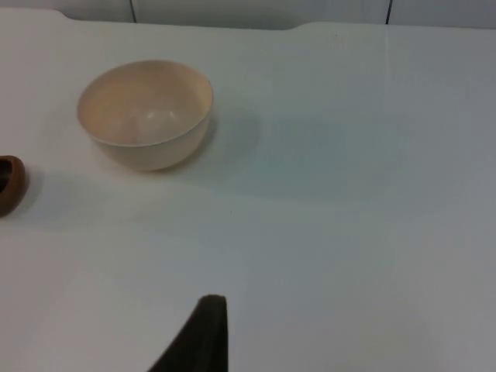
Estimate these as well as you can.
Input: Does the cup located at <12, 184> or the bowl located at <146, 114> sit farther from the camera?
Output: The bowl is more distant.
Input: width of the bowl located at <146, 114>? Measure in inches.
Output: It's about 5.6 inches across.
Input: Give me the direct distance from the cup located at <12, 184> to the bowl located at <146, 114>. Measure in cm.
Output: Estimated: 17.2 centimetres.
